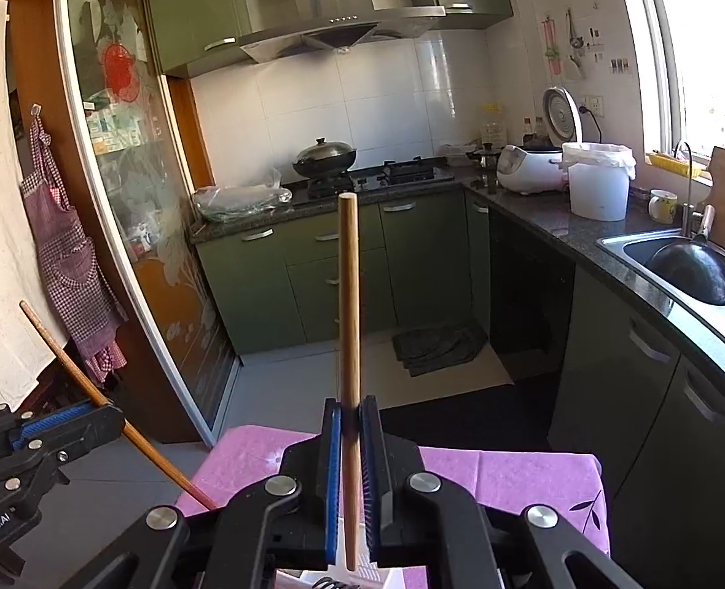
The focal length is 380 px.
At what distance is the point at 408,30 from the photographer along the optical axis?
5.324 feet

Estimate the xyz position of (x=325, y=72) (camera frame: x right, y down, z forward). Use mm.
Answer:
(-191, -1242, 1848)

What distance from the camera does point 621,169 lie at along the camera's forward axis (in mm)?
884

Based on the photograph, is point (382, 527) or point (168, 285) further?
point (168, 285)

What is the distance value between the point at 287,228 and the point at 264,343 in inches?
25.78

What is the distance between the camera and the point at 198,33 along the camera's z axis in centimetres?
136.1

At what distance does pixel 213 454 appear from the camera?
548mm

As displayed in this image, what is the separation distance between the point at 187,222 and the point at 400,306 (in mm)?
1147

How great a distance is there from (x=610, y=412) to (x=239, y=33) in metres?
2.015

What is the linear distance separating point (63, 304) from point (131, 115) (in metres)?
0.807

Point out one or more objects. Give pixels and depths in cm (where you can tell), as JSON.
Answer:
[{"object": "double sink", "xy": [724, 317]}, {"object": "pink flowered tablecloth", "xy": [501, 481], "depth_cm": 43.1}, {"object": "lighter wooden chopstick", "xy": [349, 284]}, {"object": "wok", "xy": [326, 158], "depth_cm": 169.1}]

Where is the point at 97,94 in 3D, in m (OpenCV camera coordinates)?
(-0.935, -0.749, 0.975)

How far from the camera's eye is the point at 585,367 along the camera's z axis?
34.24 inches

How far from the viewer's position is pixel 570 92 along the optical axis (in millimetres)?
1343

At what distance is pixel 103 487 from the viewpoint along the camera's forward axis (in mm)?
1287

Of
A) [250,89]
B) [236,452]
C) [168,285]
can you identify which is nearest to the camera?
[236,452]

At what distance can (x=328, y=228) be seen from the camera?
1686 mm

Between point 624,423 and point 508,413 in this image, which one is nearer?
point 624,423
